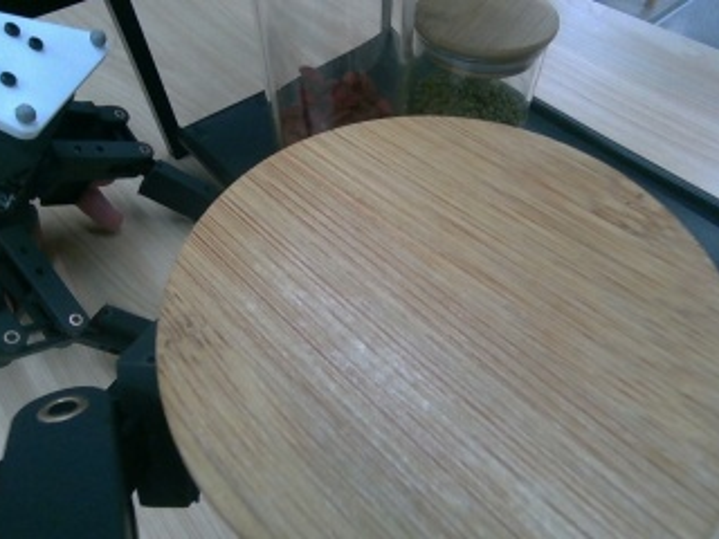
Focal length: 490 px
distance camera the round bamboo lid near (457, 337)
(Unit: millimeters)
Around 66 mm.

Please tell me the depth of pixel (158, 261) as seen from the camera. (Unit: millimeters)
Close to 268 mm.

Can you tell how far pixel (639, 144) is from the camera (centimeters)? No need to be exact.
Approximately 32 cm.

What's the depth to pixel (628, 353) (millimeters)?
63 mm from the camera.

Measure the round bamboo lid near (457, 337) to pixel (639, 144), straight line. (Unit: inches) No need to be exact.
They're about 13 in apart.

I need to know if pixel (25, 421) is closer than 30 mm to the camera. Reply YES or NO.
NO.

